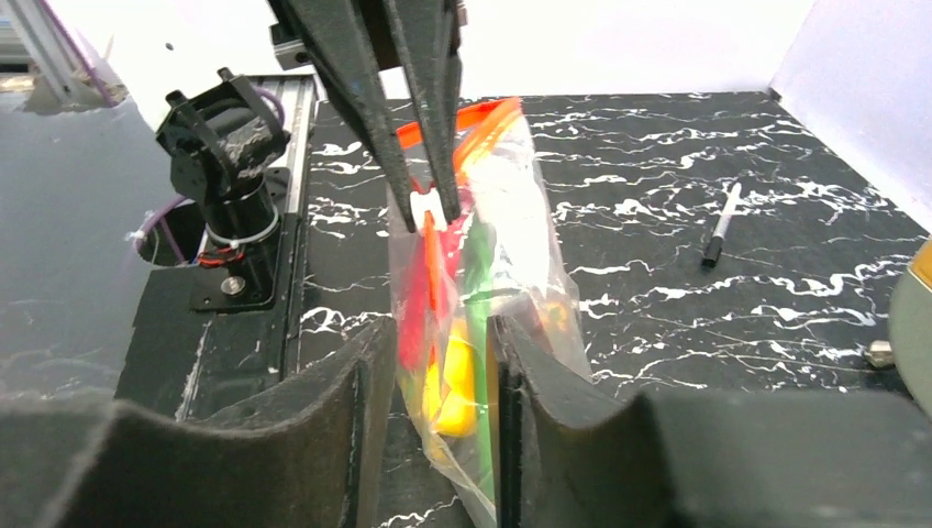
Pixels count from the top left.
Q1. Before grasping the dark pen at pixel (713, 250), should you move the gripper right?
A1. Yes

